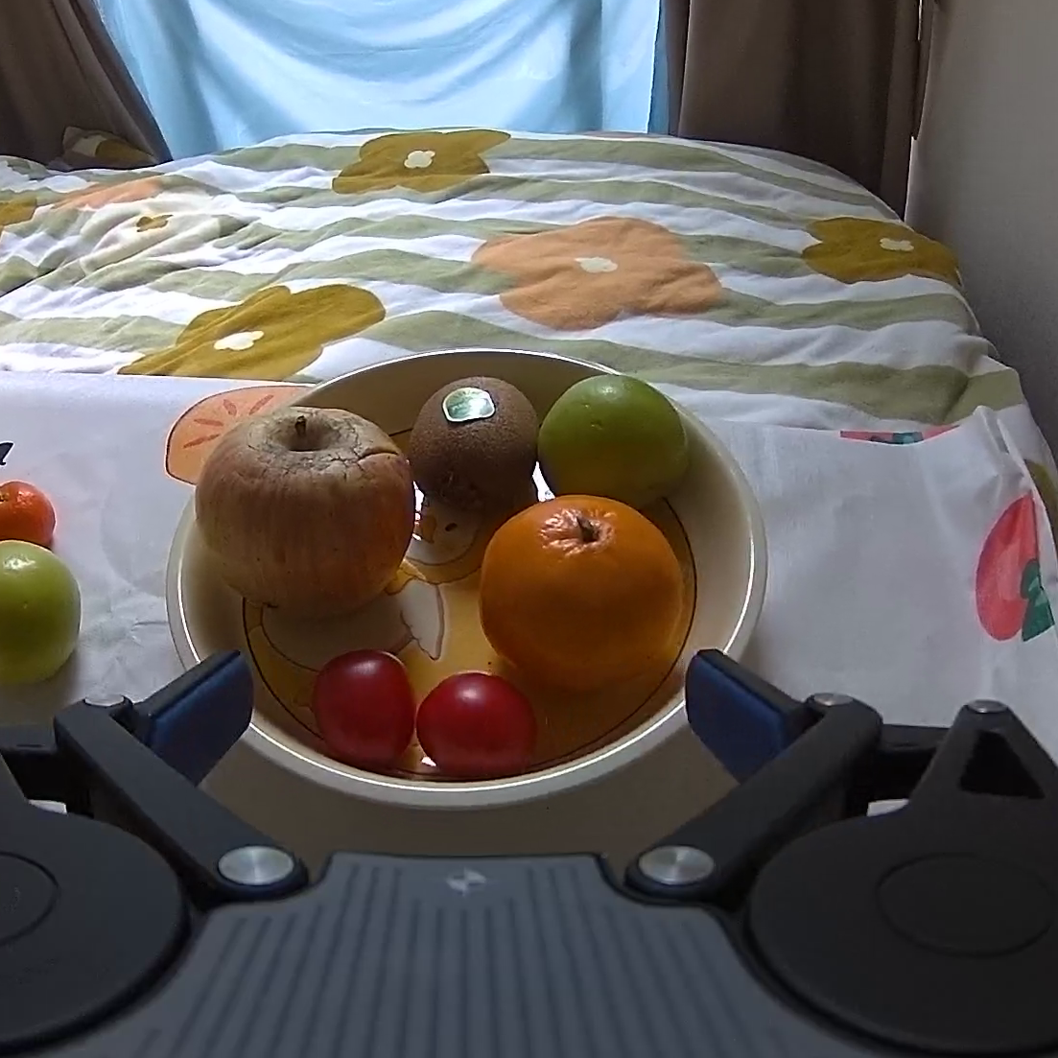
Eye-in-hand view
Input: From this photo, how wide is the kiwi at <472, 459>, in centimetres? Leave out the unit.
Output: 4.6
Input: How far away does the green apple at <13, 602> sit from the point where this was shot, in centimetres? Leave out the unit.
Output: 21.2
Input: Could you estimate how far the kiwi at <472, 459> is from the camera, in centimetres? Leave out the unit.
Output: 25.4
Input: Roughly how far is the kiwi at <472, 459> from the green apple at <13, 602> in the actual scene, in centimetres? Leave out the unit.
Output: 17.3
